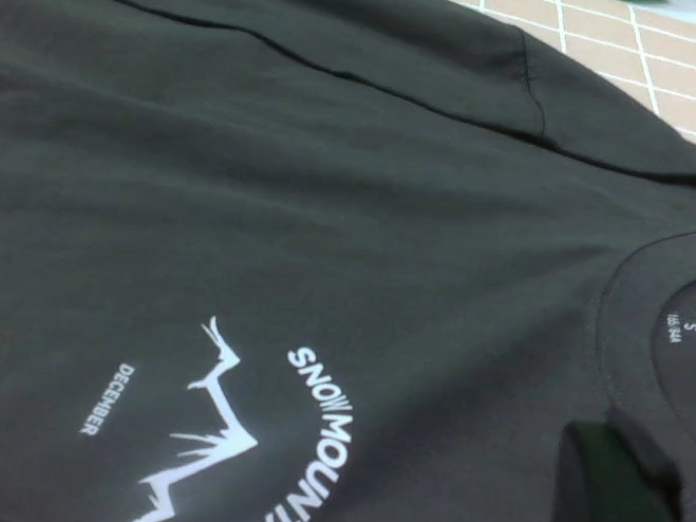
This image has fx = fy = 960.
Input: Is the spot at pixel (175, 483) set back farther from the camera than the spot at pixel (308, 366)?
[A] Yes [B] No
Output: [B] No
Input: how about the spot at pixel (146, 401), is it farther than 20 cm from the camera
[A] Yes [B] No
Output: [A] Yes
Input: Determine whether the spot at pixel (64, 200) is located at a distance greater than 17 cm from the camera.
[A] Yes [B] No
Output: [A] Yes
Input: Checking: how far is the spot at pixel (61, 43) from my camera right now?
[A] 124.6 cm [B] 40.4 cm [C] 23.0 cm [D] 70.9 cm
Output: [B] 40.4 cm
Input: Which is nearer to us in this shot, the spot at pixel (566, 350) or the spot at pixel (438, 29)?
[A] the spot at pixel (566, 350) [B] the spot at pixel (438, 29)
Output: [A] the spot at pixel (566, 350)
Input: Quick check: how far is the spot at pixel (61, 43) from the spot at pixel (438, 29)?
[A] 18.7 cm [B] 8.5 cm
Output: [A] 18.7 cm
